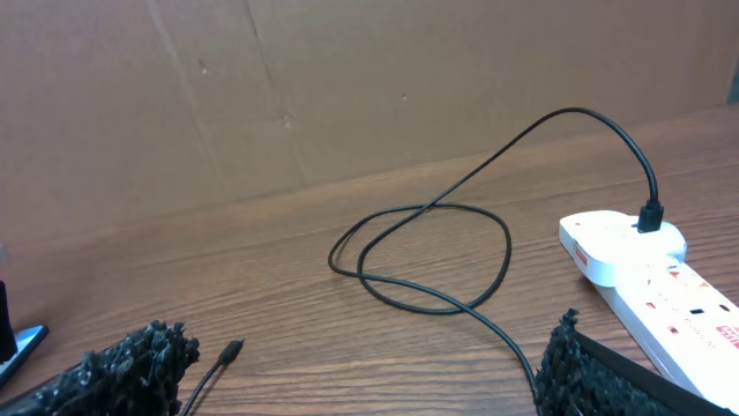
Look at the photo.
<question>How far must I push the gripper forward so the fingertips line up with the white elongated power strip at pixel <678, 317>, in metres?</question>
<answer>Roughly 0.125 m.</answer>
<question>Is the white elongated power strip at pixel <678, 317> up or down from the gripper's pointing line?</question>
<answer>Shift down.</answer>
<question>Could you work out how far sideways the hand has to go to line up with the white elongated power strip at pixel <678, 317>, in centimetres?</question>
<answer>Roughly 20.8 cm to the right.</answer>
